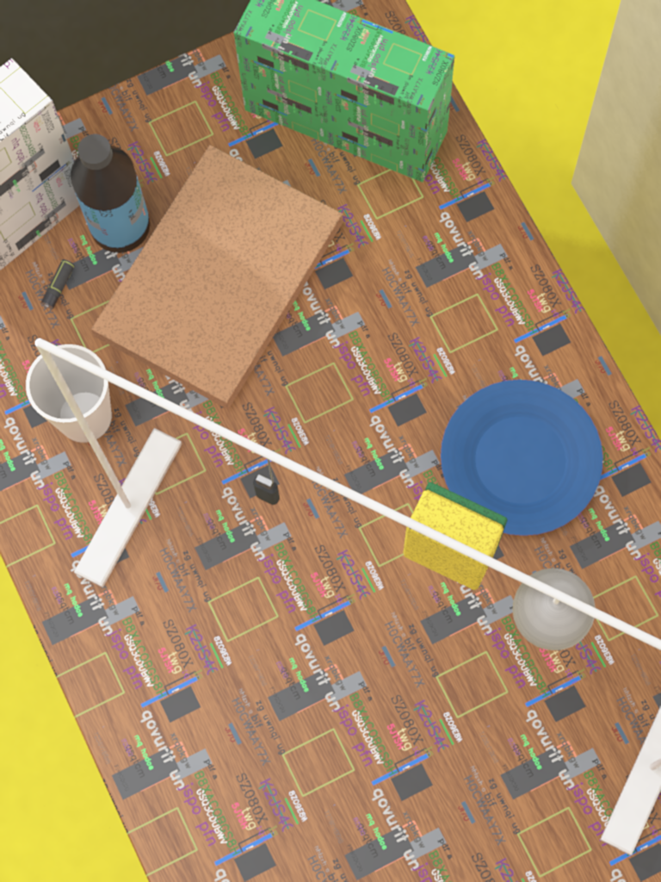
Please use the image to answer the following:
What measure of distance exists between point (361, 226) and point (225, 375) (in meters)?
0.22

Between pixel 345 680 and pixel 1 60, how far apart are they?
83.5 centimetres

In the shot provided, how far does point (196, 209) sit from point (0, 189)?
210 mm

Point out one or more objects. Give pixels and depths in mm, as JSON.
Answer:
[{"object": "box", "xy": [345, 82], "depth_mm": 1620}, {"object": "bottle", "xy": [109, 195], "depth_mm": 1615}]

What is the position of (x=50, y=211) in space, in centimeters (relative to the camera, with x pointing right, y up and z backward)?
(-28.0, 22.9, -171.5)

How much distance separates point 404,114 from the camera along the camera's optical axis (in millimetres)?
1627

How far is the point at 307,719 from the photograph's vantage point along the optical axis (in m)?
1.60

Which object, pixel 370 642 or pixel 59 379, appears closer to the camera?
pixel 59 379

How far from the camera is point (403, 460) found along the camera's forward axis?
5.480 feet

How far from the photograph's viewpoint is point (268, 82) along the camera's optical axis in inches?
66.65

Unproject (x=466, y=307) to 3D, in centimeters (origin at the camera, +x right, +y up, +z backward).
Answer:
(13.5, 13.4, -171.4)

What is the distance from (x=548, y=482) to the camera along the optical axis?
5.437 ft

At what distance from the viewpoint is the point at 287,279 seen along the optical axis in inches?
66.93

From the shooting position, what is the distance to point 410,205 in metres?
1.75

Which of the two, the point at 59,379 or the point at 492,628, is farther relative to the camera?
the point at 492,628

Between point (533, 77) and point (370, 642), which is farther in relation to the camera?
point (533, 77)

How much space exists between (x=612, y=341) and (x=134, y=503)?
1218 mm

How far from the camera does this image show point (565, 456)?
5.459ft
